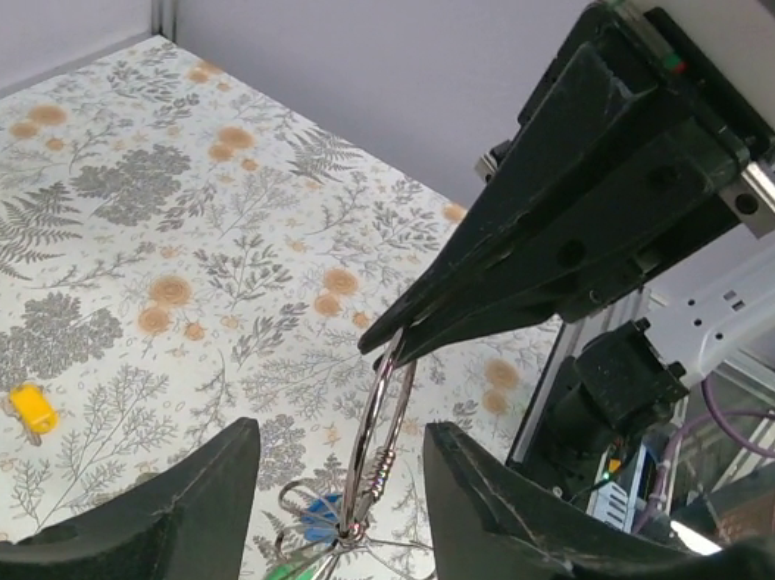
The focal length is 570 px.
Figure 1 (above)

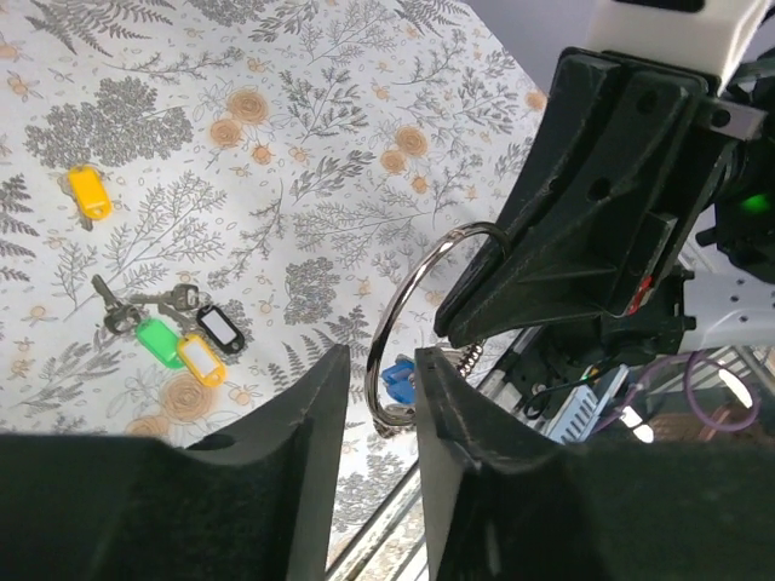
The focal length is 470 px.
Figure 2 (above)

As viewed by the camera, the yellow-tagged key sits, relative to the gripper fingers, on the left.
